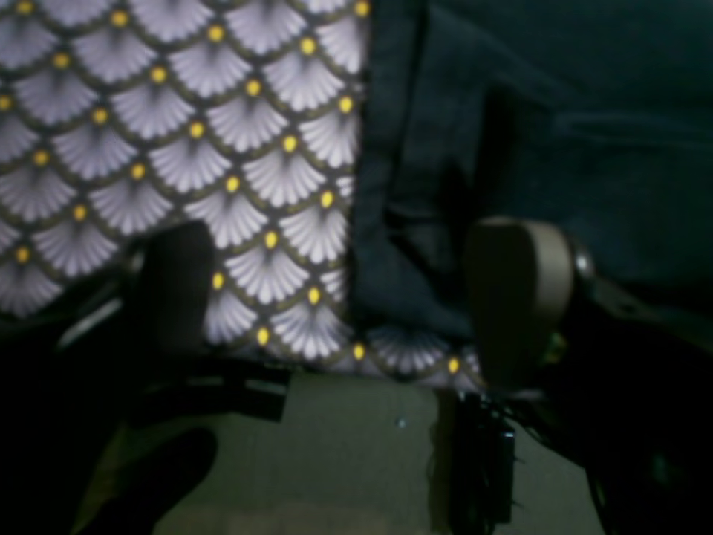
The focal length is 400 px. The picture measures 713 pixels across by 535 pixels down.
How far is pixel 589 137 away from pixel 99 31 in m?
0.20

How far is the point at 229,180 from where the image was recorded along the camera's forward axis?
0.536 ft

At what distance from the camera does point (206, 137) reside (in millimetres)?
163

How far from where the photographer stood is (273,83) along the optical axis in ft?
0.54

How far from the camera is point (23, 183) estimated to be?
0.520 ft

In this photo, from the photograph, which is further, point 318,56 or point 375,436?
point 375,436

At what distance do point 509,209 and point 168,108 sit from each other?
14.0cm

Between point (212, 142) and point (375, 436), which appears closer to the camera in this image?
point (212, 142)

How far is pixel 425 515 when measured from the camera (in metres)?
0.93

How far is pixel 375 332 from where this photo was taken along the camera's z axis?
0.542 feet

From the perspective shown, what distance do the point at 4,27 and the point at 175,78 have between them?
7.3cm

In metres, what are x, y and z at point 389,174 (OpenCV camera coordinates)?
(0.013, -0.036, 0.155)

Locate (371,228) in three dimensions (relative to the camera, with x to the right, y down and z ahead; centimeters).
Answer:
(0.6, -1.5, 15.4)

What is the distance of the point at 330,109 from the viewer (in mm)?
166

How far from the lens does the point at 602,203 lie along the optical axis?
0.497ft

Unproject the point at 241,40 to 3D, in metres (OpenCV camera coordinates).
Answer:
(-0.047, -0.093, 0.164)

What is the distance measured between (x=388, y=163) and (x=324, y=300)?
0.06 meters

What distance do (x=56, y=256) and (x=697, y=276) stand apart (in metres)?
0.25

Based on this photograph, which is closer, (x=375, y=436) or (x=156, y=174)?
(x=156, y=174)

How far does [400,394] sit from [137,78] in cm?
86.1

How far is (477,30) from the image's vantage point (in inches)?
5.92
